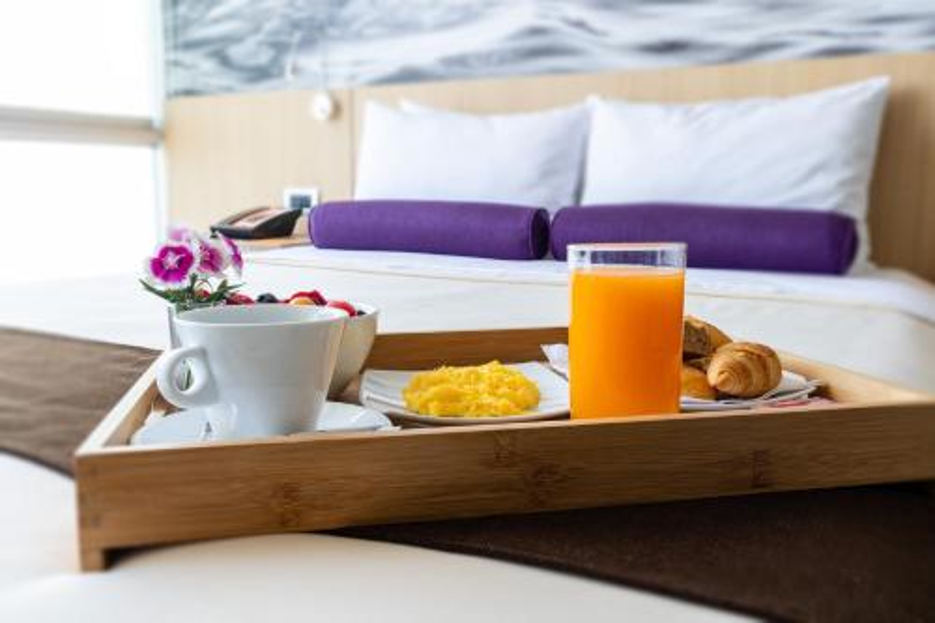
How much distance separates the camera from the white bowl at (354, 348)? 91.7cm.
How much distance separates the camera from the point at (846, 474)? 76.6cm.
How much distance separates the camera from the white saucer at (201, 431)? 77.5cm.
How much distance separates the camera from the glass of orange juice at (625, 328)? 83.7cm.
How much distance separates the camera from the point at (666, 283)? 83.4cm.
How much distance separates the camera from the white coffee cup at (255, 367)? 75.1cm.
